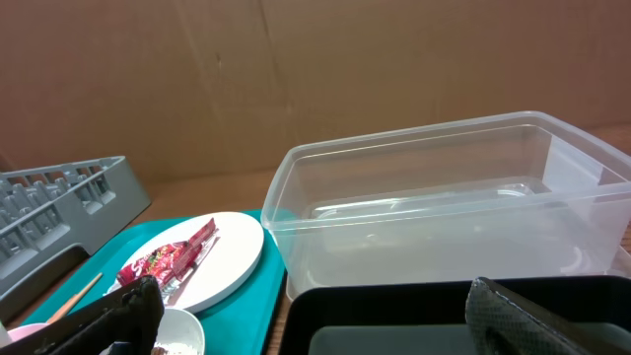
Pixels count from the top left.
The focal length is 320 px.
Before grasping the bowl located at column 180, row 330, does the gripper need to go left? yes
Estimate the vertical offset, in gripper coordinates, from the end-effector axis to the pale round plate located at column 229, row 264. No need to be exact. 19 cm down
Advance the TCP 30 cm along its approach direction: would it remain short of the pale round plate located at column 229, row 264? no
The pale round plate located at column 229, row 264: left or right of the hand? left
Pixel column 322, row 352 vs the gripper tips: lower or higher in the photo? lower
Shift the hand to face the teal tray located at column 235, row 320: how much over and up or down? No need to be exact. 8 cm to the left, 20 cm down
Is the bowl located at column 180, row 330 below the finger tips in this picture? yes
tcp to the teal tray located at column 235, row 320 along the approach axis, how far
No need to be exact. 16 cm
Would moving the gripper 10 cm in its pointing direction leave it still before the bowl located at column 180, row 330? yes
